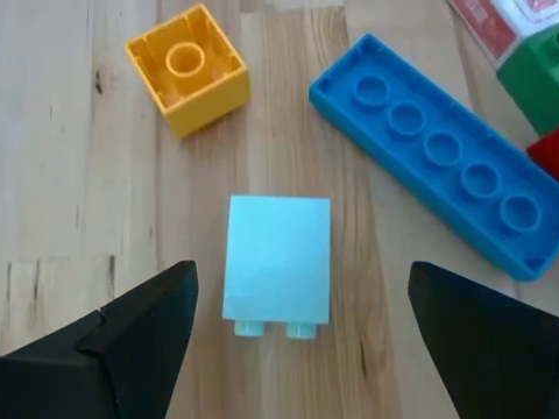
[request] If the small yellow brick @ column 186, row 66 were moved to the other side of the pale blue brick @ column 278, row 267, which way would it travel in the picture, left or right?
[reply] Right
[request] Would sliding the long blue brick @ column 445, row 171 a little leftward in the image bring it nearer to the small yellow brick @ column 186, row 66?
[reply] Yes
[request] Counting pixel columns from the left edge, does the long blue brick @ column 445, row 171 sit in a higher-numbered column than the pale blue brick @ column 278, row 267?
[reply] Yes
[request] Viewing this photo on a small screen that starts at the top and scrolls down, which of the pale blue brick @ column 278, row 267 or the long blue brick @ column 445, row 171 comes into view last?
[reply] The pale blue brick
